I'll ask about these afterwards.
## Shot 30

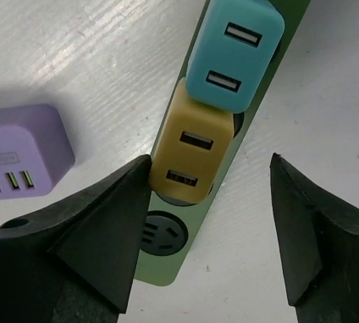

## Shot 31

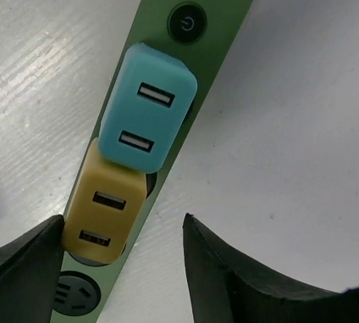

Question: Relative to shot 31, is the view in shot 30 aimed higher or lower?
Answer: Lower

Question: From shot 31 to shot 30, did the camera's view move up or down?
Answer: Down

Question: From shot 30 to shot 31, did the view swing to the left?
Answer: No

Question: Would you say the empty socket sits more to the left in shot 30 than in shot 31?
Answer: No

